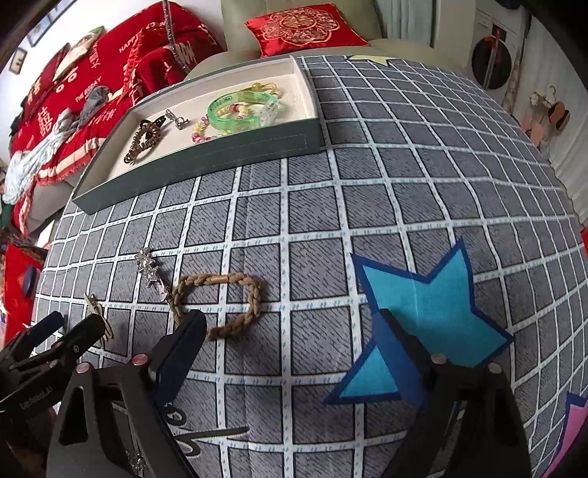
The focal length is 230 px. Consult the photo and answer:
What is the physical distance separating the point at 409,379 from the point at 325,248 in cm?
9.1

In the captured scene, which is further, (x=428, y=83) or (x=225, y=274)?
(x=428, y=83)

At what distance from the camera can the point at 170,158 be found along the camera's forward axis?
16.2cm

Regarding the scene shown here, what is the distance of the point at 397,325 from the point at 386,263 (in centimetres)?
4.9

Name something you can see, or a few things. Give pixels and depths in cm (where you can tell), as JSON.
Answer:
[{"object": "green bangle", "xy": [239, 110]}, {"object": "star hair clip", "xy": [151, 274], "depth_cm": 13.7}, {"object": "brown coil hair tie", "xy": [145, 141]}, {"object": "braided tan band", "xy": [224, 302]}, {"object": "grey-green jewelry tray", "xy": [206, 161], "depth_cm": 17.4}, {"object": "beaded bracelet", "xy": [206, 128]}]

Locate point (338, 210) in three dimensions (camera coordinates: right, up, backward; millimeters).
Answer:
(30, 19, -151)

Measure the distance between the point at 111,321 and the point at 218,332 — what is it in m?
0.105

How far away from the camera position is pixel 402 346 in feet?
0.237

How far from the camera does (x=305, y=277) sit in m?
0.133

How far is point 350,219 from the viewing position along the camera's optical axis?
147 millimetres

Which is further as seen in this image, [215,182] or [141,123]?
[141,123]

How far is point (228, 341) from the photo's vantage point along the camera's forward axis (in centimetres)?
11.9

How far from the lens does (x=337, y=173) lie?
167mm

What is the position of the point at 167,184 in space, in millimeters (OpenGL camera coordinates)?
(-120, 54, -190)

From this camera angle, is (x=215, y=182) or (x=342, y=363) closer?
(x=342, y=363)

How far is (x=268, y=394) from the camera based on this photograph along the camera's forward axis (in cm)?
10.2

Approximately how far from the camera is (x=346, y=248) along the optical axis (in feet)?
0.450

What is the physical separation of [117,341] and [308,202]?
18.4cm
